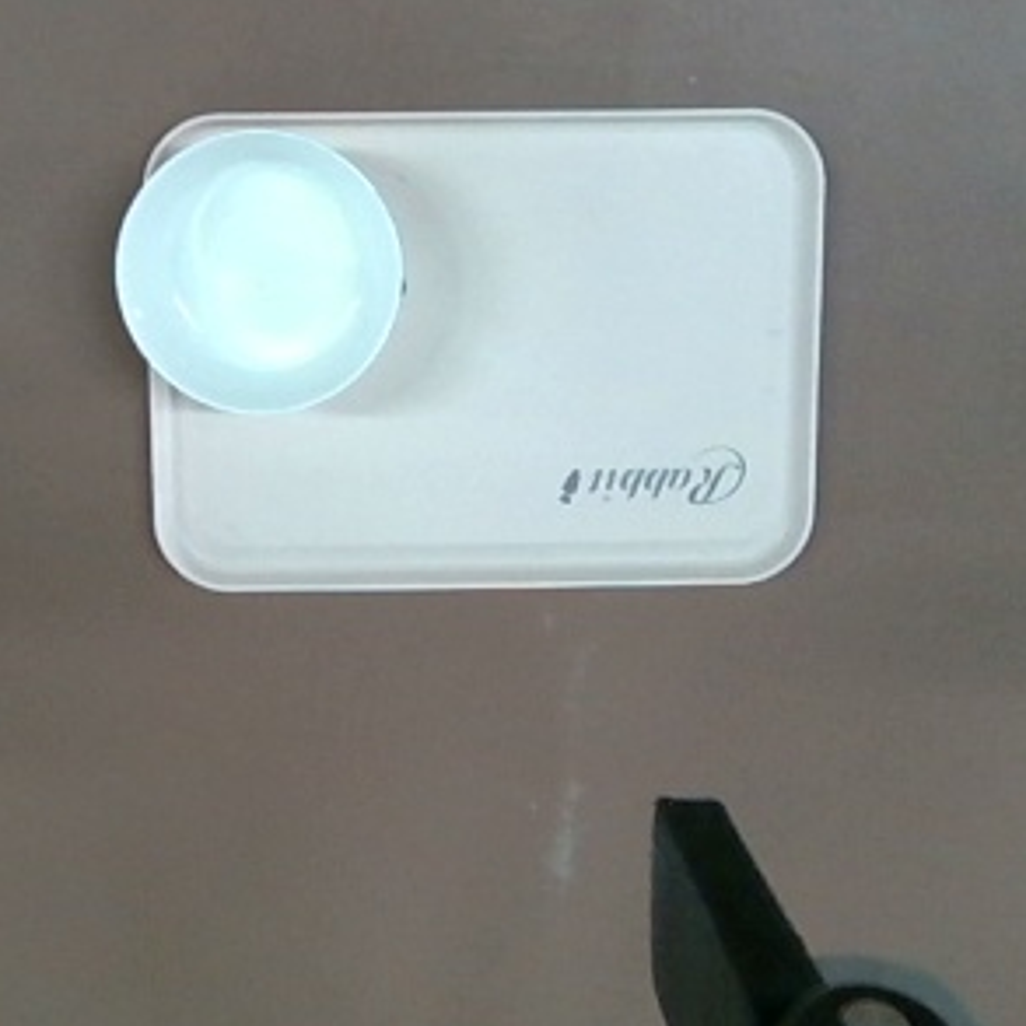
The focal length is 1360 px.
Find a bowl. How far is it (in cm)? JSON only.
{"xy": [257, 250], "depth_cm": 60.2}
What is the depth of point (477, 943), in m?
0.66
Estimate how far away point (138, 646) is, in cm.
64.3
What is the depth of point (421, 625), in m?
0.64
